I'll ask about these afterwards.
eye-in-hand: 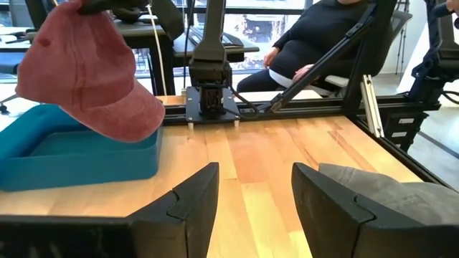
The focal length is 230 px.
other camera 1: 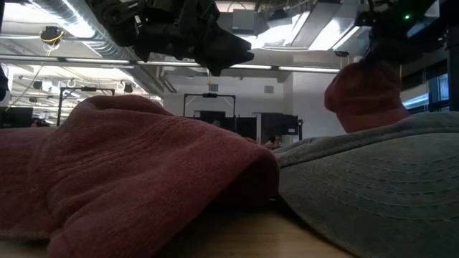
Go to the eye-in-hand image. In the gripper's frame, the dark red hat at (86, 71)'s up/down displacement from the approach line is 1 in up.
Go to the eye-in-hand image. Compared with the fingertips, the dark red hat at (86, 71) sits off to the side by 8 in to the left.
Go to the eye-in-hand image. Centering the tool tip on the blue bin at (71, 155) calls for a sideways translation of 10 in to the left.
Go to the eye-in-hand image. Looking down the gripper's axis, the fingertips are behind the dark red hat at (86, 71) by 8 in.
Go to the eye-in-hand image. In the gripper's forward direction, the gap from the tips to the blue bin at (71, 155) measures 8 in.
